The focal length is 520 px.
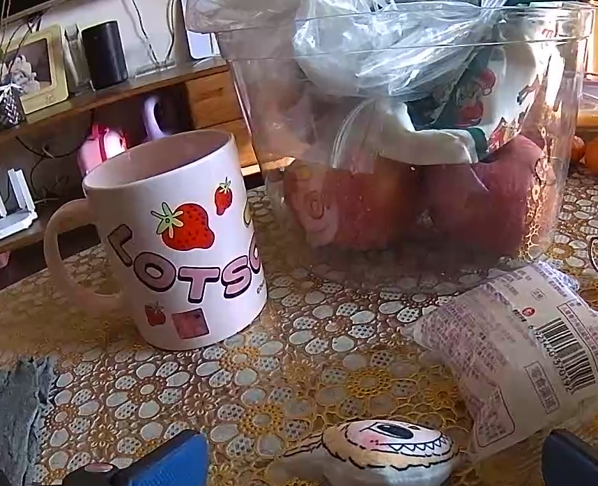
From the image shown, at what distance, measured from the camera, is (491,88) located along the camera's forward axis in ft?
0.837

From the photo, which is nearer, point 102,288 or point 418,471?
point 418,471

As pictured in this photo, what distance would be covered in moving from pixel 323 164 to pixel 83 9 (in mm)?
1669

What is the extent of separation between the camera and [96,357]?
275 mm

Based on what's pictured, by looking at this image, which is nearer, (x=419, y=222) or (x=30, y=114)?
(x=419, y=222)

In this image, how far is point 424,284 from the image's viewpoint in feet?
0.925

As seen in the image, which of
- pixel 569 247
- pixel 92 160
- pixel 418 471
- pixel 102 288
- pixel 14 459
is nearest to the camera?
pixel 418 471

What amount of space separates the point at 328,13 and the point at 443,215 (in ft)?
0.401

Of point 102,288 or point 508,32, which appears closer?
point 508,32

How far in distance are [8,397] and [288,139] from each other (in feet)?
0.656

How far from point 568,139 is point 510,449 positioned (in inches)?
7.85

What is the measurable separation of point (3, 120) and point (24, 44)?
1.031ft

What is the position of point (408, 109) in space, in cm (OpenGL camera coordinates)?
(5.4, 6.9, -25.6)

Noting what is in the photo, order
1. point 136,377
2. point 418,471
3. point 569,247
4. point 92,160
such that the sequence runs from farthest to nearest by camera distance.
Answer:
point 92,160, point 569,247, point 136,377, point 418,471

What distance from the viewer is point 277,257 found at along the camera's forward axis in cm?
33.7

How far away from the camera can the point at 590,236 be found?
0.298 m

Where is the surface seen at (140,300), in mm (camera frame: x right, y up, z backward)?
(-81, -27, -256)

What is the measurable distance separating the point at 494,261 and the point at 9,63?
175.2 cm

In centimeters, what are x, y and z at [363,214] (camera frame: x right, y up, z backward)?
(3.4, 1.5, -27.6)

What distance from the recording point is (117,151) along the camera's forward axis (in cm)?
146.8

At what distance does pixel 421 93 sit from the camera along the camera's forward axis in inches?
10.05

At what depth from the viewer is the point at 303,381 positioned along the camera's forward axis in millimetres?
229

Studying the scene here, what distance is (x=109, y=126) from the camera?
152.1 centimetres
